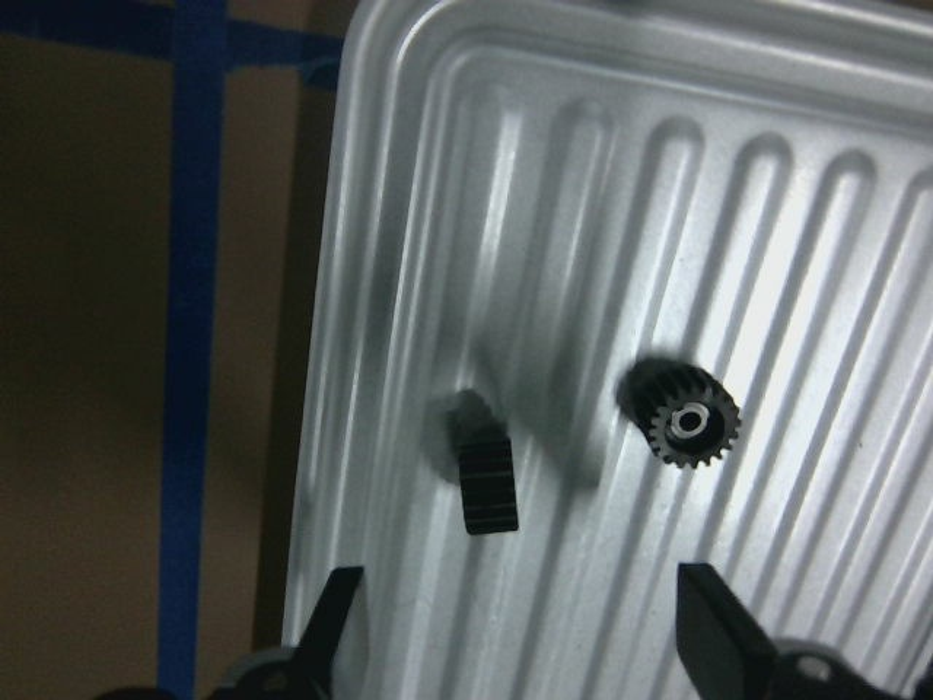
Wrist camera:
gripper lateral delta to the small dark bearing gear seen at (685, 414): right 0.037m
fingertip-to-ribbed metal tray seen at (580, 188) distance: 0.094m
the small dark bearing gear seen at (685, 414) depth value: 0.154m
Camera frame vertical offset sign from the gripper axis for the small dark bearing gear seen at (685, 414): up
